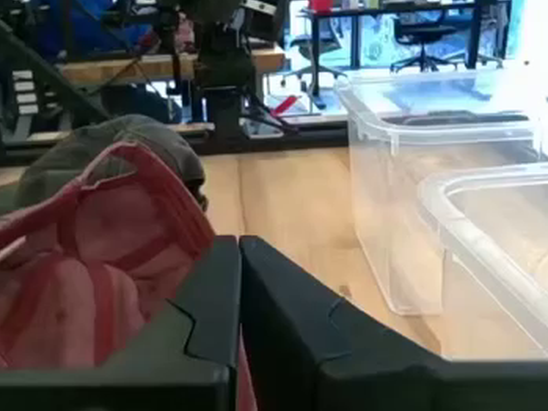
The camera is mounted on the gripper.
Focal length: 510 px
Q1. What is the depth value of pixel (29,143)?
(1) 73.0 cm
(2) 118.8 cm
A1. 1

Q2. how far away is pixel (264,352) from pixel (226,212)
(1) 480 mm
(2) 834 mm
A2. 1

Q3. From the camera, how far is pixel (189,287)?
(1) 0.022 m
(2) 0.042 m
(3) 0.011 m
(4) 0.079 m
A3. 4

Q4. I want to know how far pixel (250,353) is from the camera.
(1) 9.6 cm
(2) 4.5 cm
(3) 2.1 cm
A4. 1

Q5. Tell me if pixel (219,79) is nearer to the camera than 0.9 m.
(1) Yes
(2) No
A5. 1

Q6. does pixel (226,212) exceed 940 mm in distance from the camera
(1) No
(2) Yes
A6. 1

